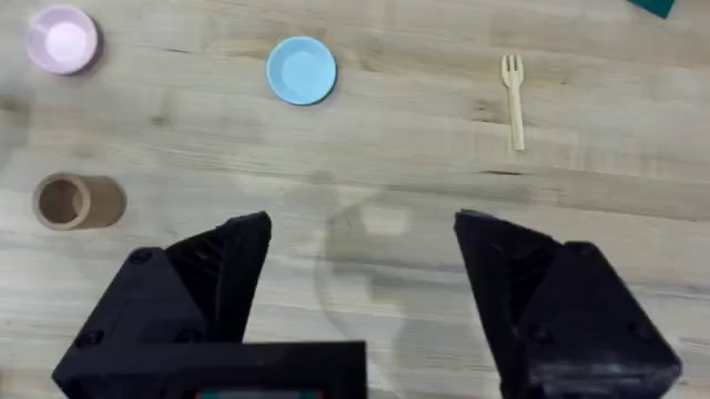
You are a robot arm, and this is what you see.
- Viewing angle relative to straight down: 2°
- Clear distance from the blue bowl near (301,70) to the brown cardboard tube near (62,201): 20 cm
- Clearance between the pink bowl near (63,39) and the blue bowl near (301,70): 19 cm
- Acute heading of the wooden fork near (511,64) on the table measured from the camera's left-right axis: 89°
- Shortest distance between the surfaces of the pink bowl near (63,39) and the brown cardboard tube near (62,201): 12 cm
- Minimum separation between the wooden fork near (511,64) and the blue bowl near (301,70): 20 cm
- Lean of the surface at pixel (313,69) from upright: 84°
